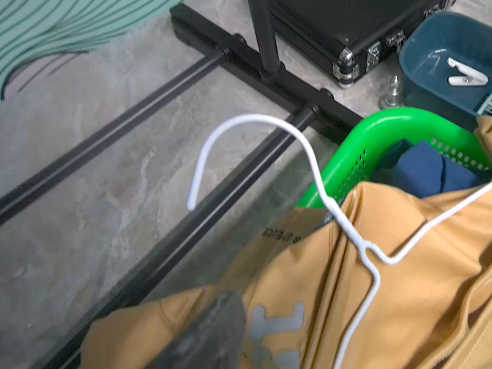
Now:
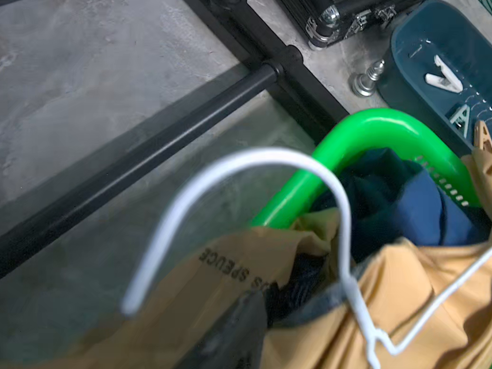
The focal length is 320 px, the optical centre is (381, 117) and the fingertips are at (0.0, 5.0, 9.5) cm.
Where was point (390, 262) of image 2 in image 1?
[368, 193]
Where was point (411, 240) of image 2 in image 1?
[409, 193]
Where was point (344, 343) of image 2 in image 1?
[341, 251]
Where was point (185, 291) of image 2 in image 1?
[254, 255]
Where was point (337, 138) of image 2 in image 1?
[353, 141]
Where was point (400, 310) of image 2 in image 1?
[397, 238]
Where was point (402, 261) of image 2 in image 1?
[387, 197]
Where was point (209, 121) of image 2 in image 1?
[271, 157]
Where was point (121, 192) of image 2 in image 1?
[221, 218]
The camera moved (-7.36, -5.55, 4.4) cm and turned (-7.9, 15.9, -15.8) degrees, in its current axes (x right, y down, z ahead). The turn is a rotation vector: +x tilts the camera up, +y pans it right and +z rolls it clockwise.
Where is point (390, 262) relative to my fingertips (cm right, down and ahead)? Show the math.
Same point in image 1: (368, 193)
Lens distortion: small
Without the rotation = (368, 193) rotated by (7.9, -15.9, 15.8) degrees = (263, 132)
Shift in y = 132 − 262 = -130 px
Pixels from centre = 132 − 117 = 15 px
Depth = (focal length × move down − pixels from centre × move ahead) / shift = (320 × (-5.55) − 15 × 4.4) / (-130) = (-1776 − 66) / (-130) = -1842 / (-130) = 14.2 cm
Right of the camera ≈ 0.4 cm
Down from the camera ≈ 6.0 cm
From the fingertips = (right, down, depth) − fingertips = (0.4, 6.0, 14.2) − (0.0, 5.0, 9.5) = (0.4, 1.0, 4.7) cm
If I closed now, would that point be between the fingertips? no
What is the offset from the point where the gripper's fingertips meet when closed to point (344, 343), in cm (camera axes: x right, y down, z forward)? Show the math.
Same point in image 1: (341, 251)
Lens distortion: small
Without the rotation = (341, 251) rotated by (7.9, -15.9, 15.8) degrees = (218, 183)
Shift in y = 183 − 343 = -160 px
Pixels from centre = 183 − 117 = 66 px
Depth = (focal length × move down − pixels from centre × move ahead) / shift = (320 × (-5.55) − 66 × 4.4) / (-160) = (-1776 − 290.4) / (-160) = -2066.4 / (-160) = 12.9 cm
Right of the camera ≈ -1.5 cm
Down from the camera ≈ 8.5 cm
From the fingertips = (right, down, depth) − fingertips = (-1.5, 8.5, 12.9) − (0.0, 5.0, 9.5) = (-1.5, 3.5, 3.4) cm
If I closed now, would that point be between the fingertips? no
